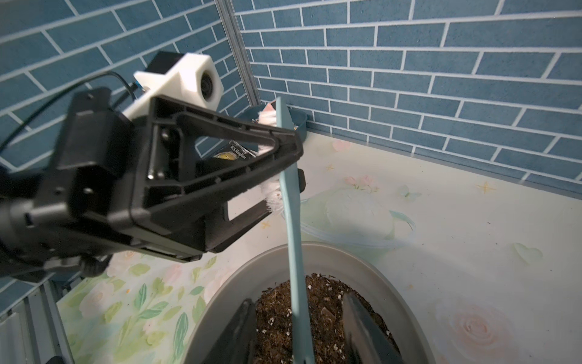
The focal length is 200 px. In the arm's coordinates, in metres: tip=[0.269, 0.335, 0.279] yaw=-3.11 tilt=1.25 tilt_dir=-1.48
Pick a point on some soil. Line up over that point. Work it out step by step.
Soil: pixel (326, 290)
Spot straight below the gripper: (299, 314)
Gap right in the picture ≈ 0.010 m
Gap up in the picture ≈ 0.063 m
Picture right, in the arm's axes = (cos(yaw), sin(yaw)) = (cos(-3.11), sin(-3.11)) = (-1.000, -0.032)
Picture up, in the arm's axes = (-sin(yaw), cos(yaw)) = (0.032, -1.000)
Move = gap right × picture right + gap up × picture up = 0.010 × (-1.000, -0.032) + 0.063 × (0.032, -1.000) = (-0.008, -0.063) m
Target = tip + move = (0.269, 0.335) + (-0.008, -0.063) = (0.261, 0.272) m
Length of the move = √((-0.008)² + (-0.063)²) = 0.064 m
Lined up before the move (within 0.02 m)? 0.064 ≥ 0.02, so no
